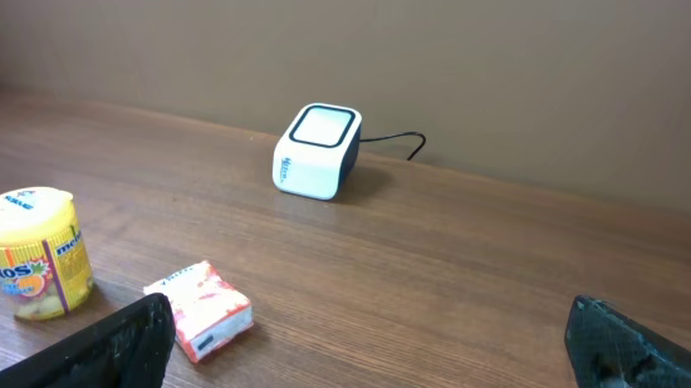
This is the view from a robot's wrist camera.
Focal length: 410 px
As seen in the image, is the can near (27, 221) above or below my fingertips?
above

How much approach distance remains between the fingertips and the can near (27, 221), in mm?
around 173 millimetres

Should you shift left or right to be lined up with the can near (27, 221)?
left

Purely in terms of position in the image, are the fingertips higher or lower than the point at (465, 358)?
higher

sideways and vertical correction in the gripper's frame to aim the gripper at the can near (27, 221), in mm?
left: 249 millimetres; down: 87 millimetres

